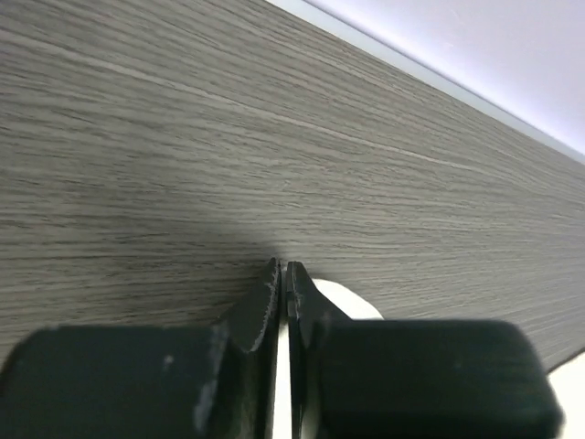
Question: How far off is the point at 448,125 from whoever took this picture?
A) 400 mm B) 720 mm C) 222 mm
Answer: C

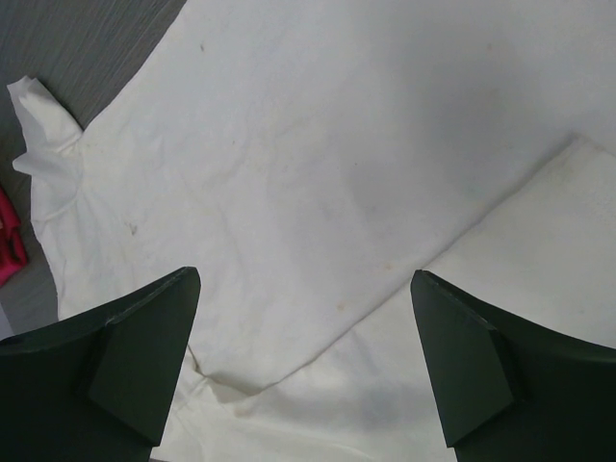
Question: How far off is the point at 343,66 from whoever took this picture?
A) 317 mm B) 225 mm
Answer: B

